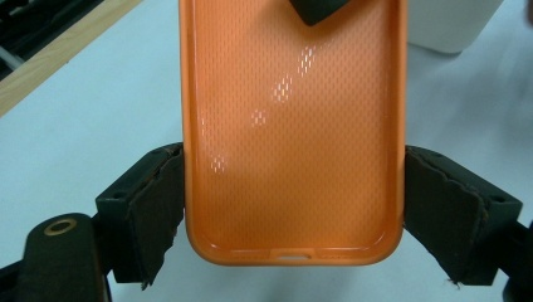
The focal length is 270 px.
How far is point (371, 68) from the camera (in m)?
0.094
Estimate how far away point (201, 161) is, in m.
0.095
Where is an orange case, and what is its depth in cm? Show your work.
Position in the image: (293, 87)
Edges: (184, 132), (402, 132)
Apparent size = 402 - 184 = 218 px
Physical size ≈ 7.2 cm
Distance = focal length · physical size / apparent size = 270 · 7.2 / 218 = 8.9 cm
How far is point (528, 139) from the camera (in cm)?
19.8
